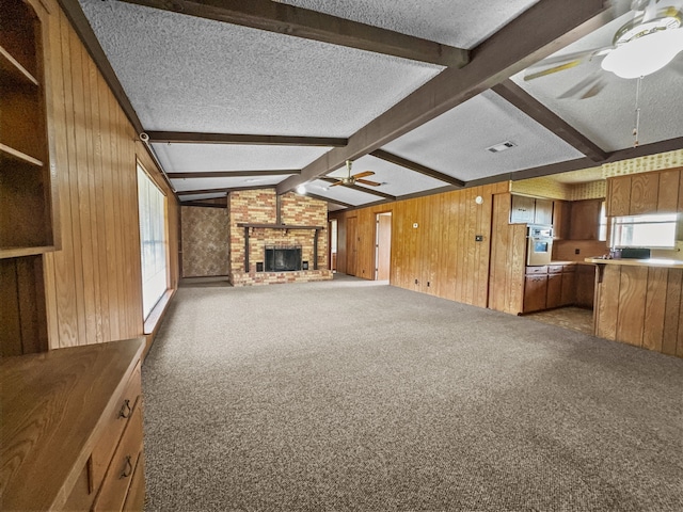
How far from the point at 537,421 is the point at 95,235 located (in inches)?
121

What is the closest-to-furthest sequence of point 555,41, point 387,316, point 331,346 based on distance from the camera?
1. point 555,41
2. point 331,346
3. point 387,316

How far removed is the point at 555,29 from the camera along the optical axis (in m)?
1.70

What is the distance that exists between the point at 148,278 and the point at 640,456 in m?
4.89

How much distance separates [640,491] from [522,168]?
14.1 feet

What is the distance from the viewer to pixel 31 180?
1019 millimetres

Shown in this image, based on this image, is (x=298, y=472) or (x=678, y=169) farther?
(x=678, y=169)

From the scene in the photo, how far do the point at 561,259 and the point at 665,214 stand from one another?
2475 mm

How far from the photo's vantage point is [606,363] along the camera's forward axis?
284cm

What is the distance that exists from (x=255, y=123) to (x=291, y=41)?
1453 millimetres

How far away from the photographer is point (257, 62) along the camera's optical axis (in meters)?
2.12

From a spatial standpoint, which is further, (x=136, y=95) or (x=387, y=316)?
(x=387, y=316)

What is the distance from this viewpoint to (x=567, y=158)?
4.05 metres

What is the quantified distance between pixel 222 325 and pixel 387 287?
14.5 ft

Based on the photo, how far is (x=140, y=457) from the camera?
1168 millimetres

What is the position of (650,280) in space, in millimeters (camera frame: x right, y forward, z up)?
(3531, 3291, -274)

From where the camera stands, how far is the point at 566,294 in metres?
5.52

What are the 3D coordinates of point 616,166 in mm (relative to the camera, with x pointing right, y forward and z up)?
(3532, 3701, 1145)

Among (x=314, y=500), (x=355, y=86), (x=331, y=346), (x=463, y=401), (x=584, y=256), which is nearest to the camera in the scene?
(x=314, y=500)

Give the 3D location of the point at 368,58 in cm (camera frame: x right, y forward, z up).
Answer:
(21, 220, 151)

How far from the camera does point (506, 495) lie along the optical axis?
53.4 inches

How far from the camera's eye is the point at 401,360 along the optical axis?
282 centimetres

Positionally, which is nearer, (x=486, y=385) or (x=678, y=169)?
(x=486, y=385)
